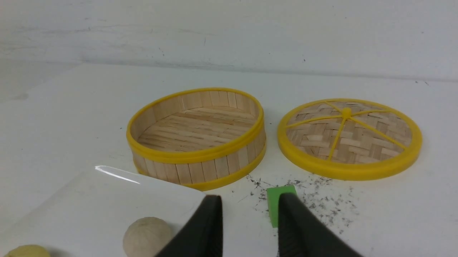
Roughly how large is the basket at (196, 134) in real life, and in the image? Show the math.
Actual span ≈ 19.8 cm
Edges: (132, 152), (264, 127)
Apparent span = √((264 - 132)² + (152 - 127)²) = 134 px
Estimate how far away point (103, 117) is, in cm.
70.6
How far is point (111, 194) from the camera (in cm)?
47.0
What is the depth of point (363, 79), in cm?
72.4
